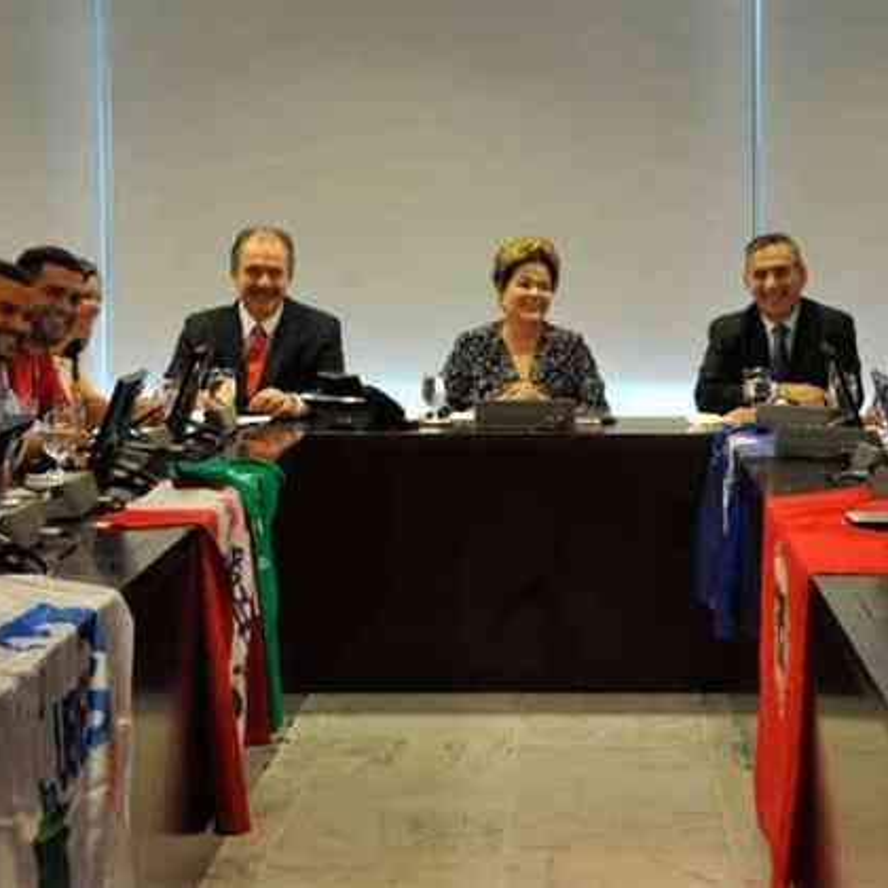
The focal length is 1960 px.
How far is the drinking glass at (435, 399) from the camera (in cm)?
625.4
